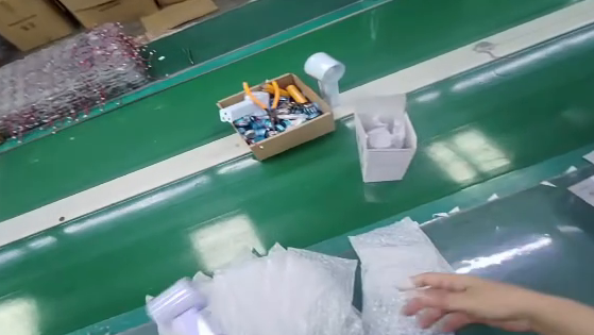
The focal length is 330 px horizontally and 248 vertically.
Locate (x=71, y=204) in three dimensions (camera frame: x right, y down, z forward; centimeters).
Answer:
(-52.4, 11.4, 72.9)

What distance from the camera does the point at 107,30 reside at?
3.139 ft

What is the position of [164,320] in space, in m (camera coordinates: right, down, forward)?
(-0.167, 0.254, 0.388)

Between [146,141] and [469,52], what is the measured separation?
846mm

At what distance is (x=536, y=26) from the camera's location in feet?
2.65

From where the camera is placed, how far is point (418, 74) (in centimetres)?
79.6

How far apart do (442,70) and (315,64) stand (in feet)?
1.06

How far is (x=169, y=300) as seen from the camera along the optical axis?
390 mm

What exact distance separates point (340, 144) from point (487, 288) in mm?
467

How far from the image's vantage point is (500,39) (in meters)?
0.81

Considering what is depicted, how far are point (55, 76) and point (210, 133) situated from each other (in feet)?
1.54

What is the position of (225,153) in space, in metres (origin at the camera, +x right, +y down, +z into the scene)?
(-0.164, -0.040, 0.750)

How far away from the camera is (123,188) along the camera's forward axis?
0.72m

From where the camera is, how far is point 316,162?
0.76 metres

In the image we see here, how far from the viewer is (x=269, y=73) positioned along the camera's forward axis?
3.460 ft

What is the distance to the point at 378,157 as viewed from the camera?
0.54 m
